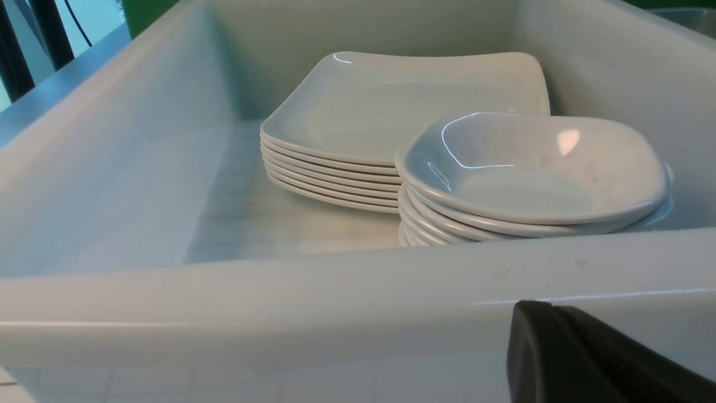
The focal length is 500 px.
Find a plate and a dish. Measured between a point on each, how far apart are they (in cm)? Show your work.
Plate: at (366, 99), depth: about 49.5 cm
Dish: at (580, 175), depth: about 28.3 cm
Difference across the image: about 14.6 cm
Depth difference = 49.5 - 28.3 = 21.2 cm
Straight-line distance = sqrt(difference across the image^2 + depth difference^2) = sqrt(14.6^2 + 21.2^2) = 25.7 cm
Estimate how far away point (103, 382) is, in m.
0.145
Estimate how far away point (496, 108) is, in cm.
46.4
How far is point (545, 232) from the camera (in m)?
0.210
